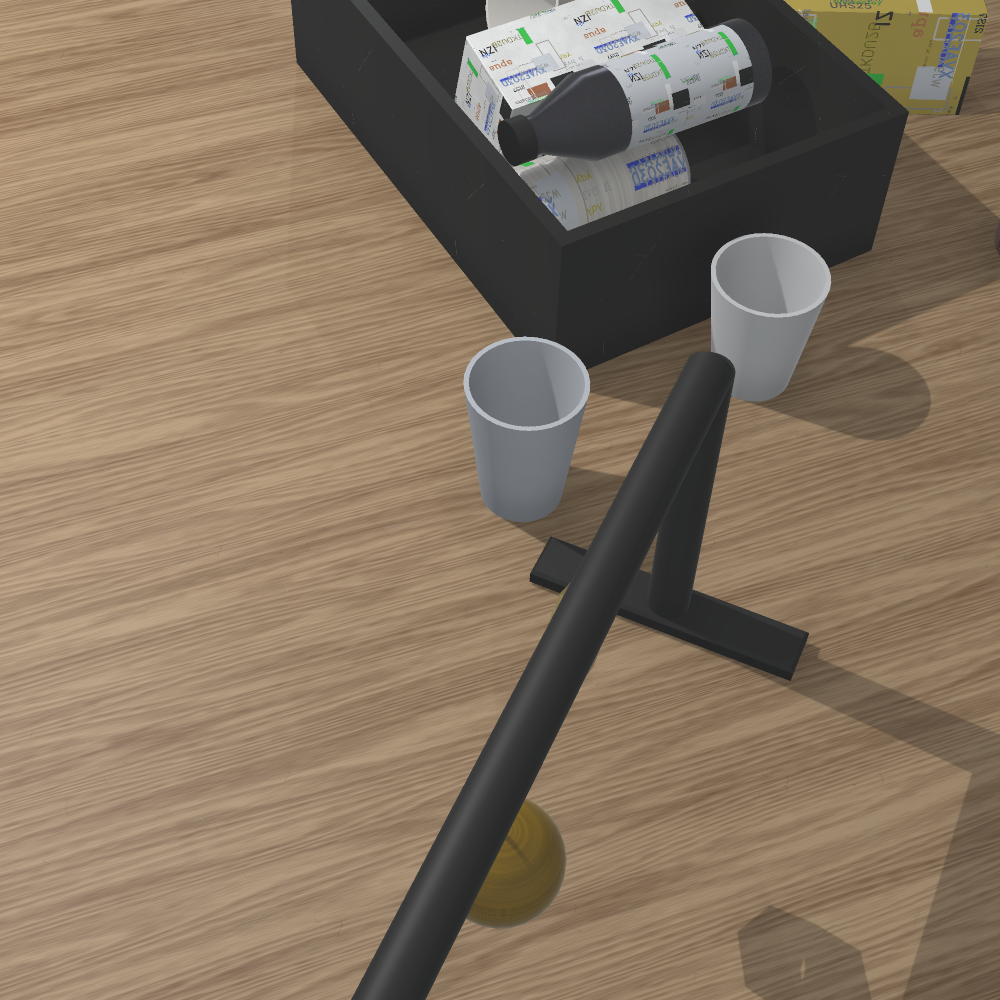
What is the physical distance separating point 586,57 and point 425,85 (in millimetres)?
133

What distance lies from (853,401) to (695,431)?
33.3cm

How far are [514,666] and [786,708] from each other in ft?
0.502

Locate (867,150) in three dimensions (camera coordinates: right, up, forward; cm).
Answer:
(23.6, 22.5, 104.6)

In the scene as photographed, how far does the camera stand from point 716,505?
0.991m

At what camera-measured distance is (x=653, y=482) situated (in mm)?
720

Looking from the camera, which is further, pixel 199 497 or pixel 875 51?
pixel 875 51

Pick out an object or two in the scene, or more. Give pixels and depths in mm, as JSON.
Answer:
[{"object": "bottle", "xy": [644, 96], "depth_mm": 1045}]

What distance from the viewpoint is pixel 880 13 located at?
1157mm

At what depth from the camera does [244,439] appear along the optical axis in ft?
3.330

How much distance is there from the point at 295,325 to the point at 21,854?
398 millimetres

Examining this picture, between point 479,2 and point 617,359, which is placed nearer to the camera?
point 617,359

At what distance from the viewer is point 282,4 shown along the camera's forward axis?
4.250 ft

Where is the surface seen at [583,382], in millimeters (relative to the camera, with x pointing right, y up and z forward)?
(47, 67, 924)

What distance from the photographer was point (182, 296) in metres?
1.091

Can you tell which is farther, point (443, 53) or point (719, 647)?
point (443, 53)

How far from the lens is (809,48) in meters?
1.090

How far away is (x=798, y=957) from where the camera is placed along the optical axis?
81.4 cm
